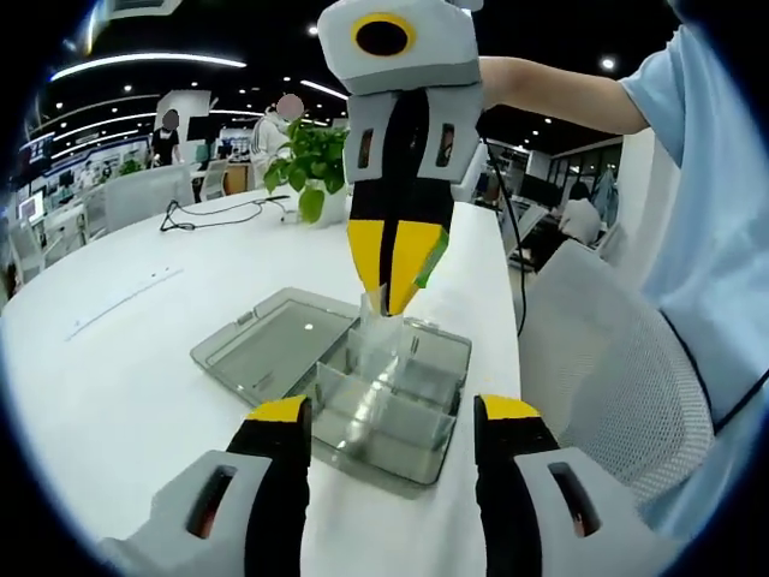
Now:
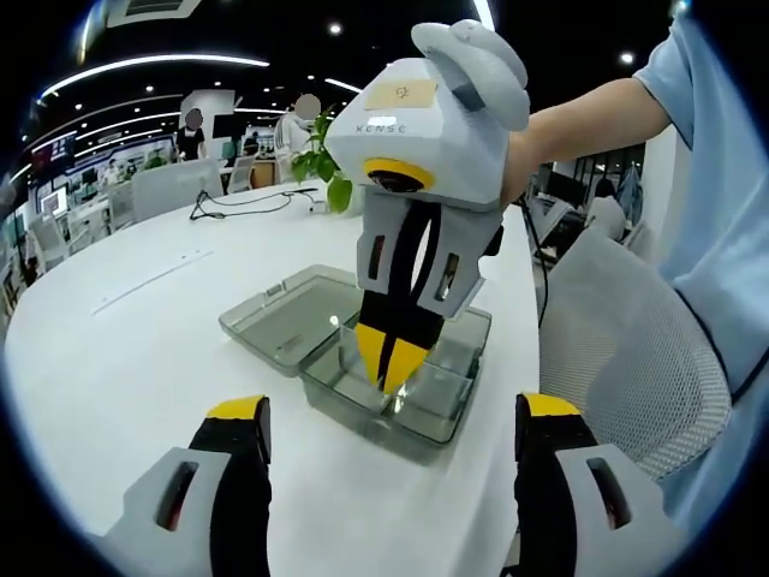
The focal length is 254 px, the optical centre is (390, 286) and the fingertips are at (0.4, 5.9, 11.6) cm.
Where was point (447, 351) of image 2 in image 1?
[427, 378]
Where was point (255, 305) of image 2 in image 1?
[226, 336]
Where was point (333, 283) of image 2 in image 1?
[305, 307]
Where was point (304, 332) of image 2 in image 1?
[275, 368]
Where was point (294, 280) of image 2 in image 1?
[266, 306]
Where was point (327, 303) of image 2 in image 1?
[299, 332]
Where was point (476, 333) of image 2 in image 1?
[456, 360]
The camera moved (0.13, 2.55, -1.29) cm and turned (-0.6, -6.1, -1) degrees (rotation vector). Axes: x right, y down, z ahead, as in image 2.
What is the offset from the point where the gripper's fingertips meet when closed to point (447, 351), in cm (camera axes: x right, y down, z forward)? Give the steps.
Match in image 1: (427, 378)
Lens distortion: too large to triangulate
Depth by eye ≈ 25.9 cm
Right of the camera ≈ 6.0 cm
Down from the camera ≈ 6.9 cm
From the fingertips = (right, down, depth) − fingertips = (6.0, 6.9, 25.9) − (0.4, 5.9, 11.6) = (5.6, 1.0, 14.3) cm
Between the fingers? no
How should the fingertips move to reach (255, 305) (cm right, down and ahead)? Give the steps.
Match in image 1: (226, 336)
Lens distortion: too large to triangulate
Depth by eye ≈ 24.4 cm
Right of the camera ≈ -14.6 cm
Down from the camera ≈ 2.0 cm
From the fingertips = (right, down, depth) − fingertips = (-14.6, 2.0, 24.4) − (0.4, 5.9, 11.6) = (-15.0, -3.9, 12.8) cm
Between the fingers? no
